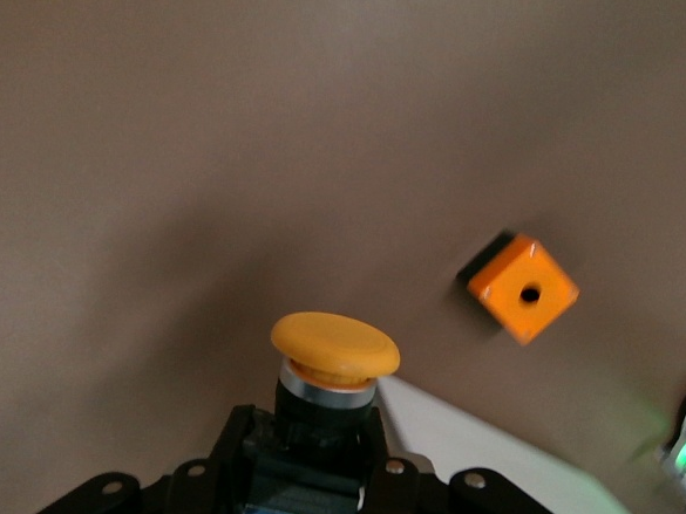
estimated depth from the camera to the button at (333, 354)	12.6 cm
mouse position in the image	no mouse in view
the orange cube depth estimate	43.6 cm
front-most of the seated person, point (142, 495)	can't see any seated person
